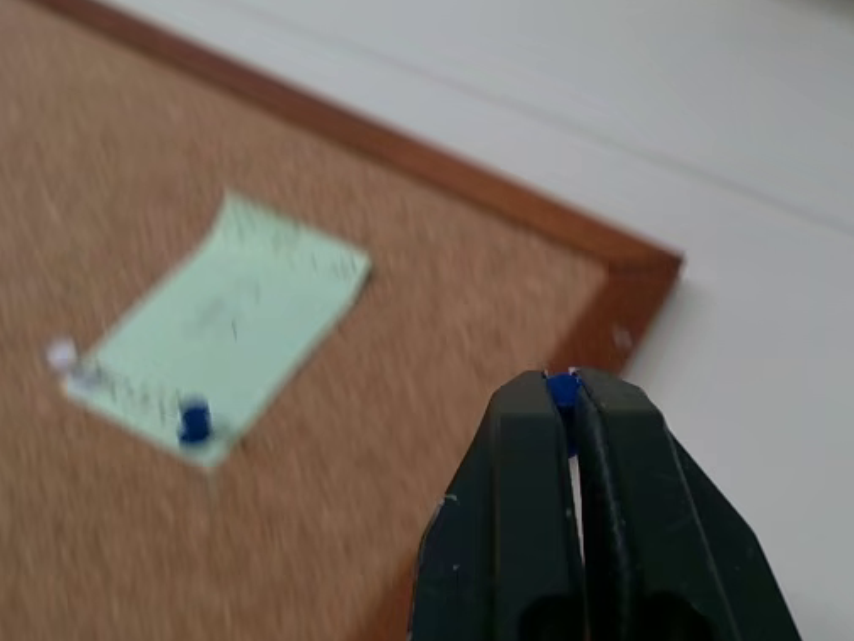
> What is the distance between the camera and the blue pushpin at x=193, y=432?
Along the camera's viewing axis, the blue pushpin at x=193, y=432 is 16.4 cm out.
